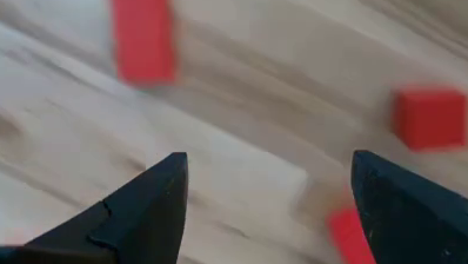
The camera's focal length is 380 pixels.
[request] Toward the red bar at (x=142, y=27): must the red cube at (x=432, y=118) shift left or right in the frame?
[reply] left
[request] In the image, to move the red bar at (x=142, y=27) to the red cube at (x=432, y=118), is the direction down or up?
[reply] down
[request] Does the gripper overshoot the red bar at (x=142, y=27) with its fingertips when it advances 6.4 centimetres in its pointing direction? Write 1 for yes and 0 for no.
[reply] 0
